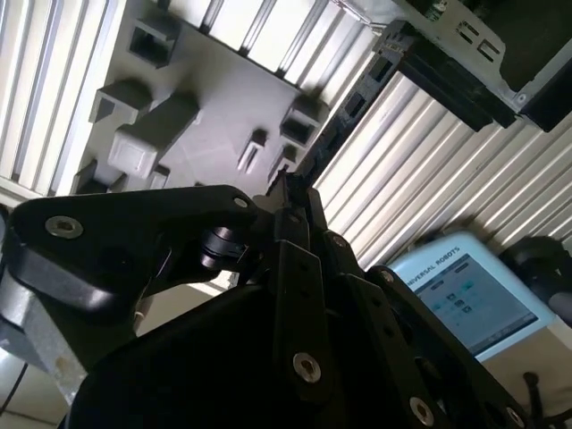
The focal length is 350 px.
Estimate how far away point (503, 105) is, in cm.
19.8
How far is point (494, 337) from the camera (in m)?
0.478
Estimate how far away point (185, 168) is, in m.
0.383
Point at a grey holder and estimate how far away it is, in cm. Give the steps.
Pixel: (130, 96)
Edges: (94, 101), (151, 101)
Span in the image = 151 - 94 = 57 px
Physical span ≈ 4.9 cm
Distance from the camera = focal length * physical span / span in the image = 350 * 4.9 / 57 = 30.1 cm
